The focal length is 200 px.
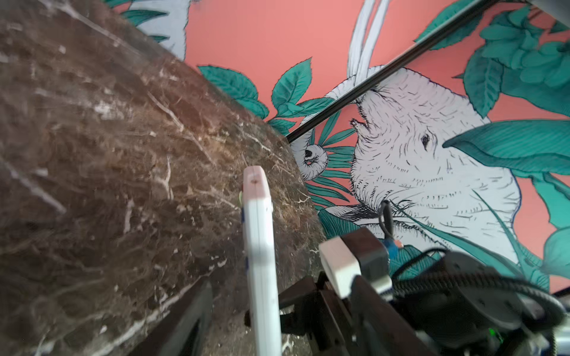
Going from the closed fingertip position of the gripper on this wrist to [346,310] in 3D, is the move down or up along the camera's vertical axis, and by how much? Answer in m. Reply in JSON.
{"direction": "down", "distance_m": 0.074}

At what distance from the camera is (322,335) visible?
0.680 feet

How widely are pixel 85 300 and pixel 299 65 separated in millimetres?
730

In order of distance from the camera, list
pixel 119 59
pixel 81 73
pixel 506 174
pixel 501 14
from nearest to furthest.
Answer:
pixel 81 73 → pixel 119 59 → pixel 506 174 → pixel 501 14

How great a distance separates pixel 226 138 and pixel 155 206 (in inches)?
10.43

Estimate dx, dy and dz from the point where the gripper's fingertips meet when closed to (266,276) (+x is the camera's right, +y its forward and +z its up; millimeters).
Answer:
(-6, 20, -5)

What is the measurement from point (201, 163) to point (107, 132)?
14.8 cm

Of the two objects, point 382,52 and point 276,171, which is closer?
point 276,171

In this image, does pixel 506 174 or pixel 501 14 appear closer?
pixel 506 174

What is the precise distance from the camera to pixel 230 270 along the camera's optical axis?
0.323 meters

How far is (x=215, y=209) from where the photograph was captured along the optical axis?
1.171 ft

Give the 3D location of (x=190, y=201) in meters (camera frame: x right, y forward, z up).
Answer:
(-0.142, 0.320, -0.045)

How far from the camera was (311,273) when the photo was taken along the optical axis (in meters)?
0.549

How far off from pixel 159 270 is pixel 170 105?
0.281 metres

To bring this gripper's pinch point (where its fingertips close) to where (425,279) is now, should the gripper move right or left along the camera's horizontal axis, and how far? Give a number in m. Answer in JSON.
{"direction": "right", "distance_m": 0.133}

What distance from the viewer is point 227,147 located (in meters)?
0.486

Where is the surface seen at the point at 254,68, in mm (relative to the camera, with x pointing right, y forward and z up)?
(-79, 644, 311)

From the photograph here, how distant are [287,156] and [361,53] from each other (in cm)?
45.7

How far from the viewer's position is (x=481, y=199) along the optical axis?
0.633 metres

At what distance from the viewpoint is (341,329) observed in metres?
0.173

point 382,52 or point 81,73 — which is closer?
point 81,73

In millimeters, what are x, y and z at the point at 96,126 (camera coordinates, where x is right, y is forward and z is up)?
(-231, 252, 53)

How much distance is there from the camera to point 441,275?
0.172 metres

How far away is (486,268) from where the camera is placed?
0.180 meters

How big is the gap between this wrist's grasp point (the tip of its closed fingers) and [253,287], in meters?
0.030

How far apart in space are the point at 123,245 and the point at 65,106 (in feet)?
0.548

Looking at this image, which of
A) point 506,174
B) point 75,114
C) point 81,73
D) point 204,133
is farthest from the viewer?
point 506,174
